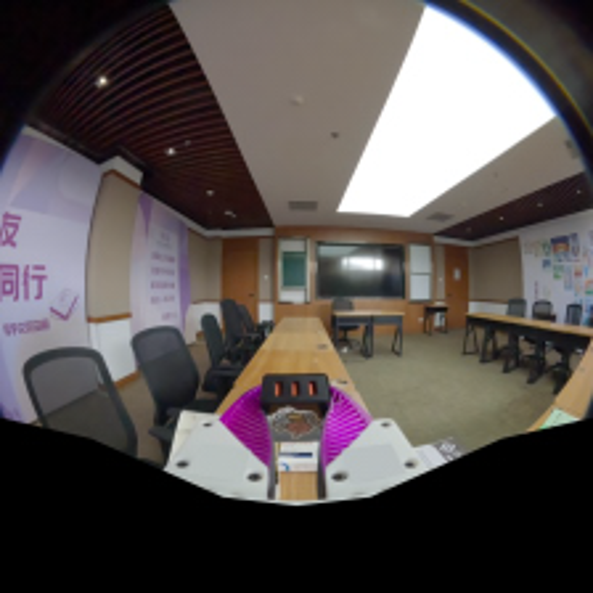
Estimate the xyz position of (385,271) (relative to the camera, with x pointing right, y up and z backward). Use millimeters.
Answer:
(2241, 617, -5577)

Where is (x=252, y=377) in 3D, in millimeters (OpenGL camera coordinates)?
(-197, -364, -979)

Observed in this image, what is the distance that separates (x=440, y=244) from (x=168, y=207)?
6.817m

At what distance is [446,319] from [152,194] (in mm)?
7179

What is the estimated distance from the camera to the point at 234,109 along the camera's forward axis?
1.385 metres

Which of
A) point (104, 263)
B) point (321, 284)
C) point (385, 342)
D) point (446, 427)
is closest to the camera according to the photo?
point (446, 427)

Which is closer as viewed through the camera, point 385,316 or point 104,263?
point 104,263

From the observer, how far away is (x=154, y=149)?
5.778ft

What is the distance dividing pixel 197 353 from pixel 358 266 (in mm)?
4144

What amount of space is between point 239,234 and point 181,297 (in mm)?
2382

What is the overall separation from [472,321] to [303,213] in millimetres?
3824

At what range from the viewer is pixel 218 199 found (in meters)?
3.604

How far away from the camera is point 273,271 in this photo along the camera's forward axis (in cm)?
559.9

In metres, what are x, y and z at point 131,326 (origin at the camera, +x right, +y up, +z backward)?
(-2.076, -0.392, -2.328)

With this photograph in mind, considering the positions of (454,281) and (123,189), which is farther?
(454,281)

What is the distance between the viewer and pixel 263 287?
18.379 feet

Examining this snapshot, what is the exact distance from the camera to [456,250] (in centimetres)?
569.3

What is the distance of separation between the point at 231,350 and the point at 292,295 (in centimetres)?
356.2

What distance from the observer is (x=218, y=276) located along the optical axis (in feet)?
18.157

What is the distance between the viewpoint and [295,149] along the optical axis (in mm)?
2157

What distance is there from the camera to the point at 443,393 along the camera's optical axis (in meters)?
2.081

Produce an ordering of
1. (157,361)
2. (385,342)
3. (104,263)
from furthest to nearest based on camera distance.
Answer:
1. (385,342)
2. (104,263)
3. (157,361)

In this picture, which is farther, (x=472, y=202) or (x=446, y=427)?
(x=472, y=202)
